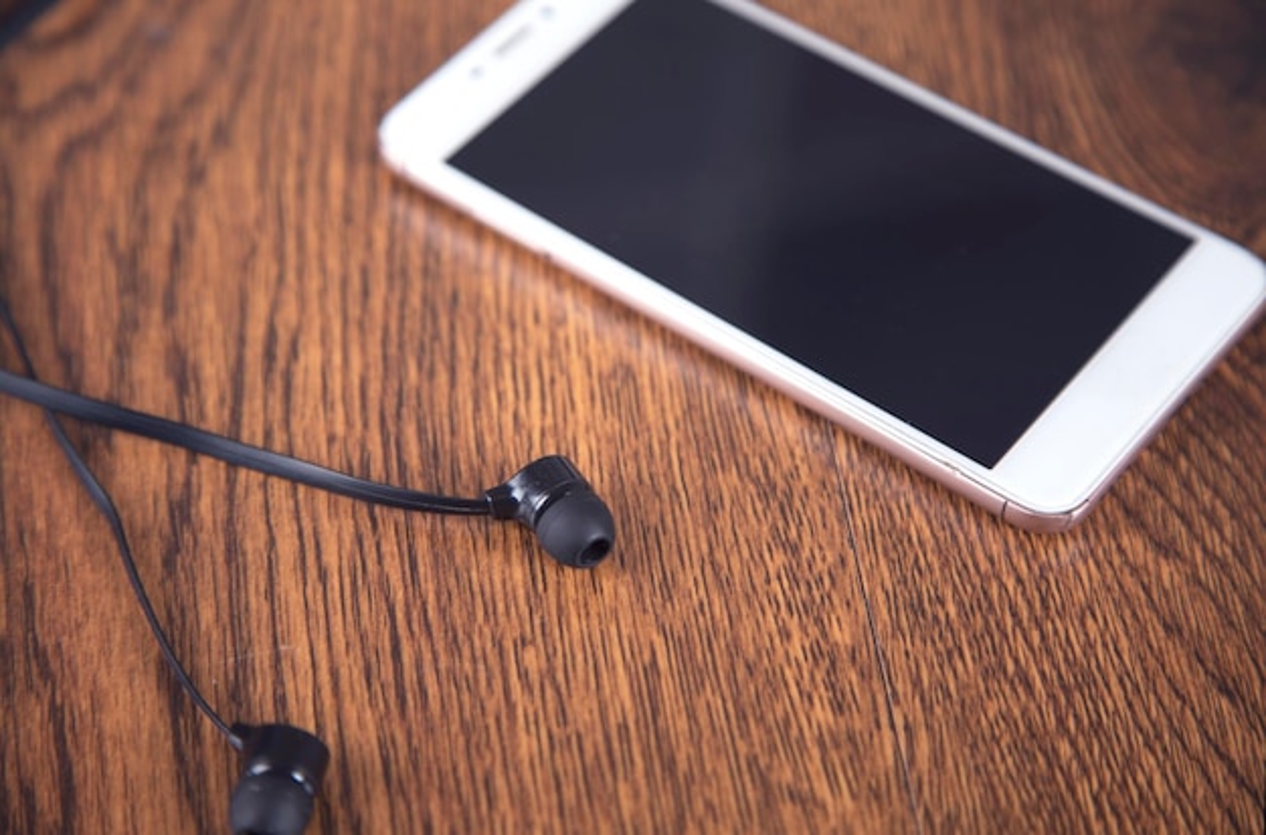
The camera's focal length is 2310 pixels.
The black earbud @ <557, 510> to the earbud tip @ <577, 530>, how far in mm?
5 mm
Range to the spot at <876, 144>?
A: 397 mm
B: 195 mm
A
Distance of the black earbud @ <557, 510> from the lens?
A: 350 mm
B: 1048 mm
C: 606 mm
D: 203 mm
A
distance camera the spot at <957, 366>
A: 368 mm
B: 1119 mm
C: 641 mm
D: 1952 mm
A
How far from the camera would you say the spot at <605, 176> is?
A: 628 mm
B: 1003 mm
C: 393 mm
C
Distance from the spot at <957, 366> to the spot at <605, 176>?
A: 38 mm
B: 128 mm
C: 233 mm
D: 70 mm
D
